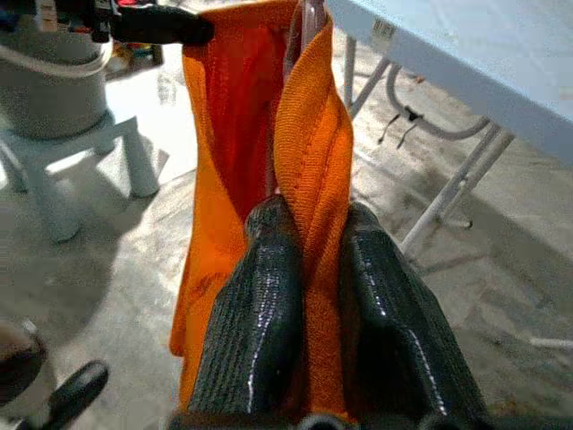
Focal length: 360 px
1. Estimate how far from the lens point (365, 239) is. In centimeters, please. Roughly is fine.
7
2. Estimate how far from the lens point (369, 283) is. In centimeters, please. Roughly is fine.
6
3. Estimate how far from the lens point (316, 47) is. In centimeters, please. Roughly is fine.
9
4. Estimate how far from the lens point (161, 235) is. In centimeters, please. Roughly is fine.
103
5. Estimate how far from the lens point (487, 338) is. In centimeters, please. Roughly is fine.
99
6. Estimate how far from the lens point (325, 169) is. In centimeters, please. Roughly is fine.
8
